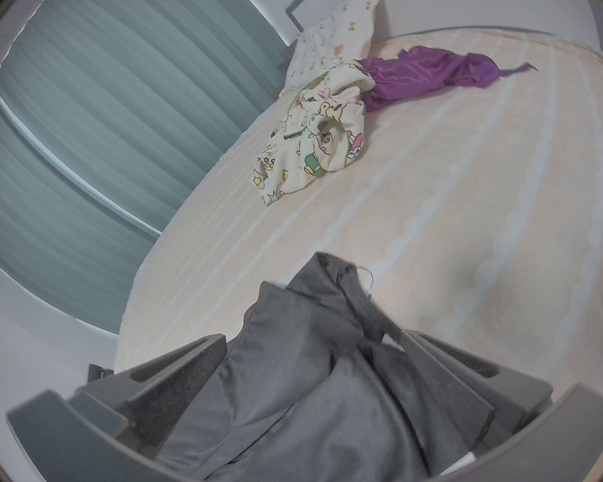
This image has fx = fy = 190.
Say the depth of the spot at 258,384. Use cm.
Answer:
I'd estimate 16.2 cm.
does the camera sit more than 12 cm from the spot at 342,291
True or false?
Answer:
true
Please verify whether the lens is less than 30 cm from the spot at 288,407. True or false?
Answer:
true
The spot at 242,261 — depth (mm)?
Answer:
I'd say 307 mm.
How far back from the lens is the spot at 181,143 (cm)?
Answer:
It's 116.8 cm away.
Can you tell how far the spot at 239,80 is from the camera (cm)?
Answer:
About 111.2 cm.
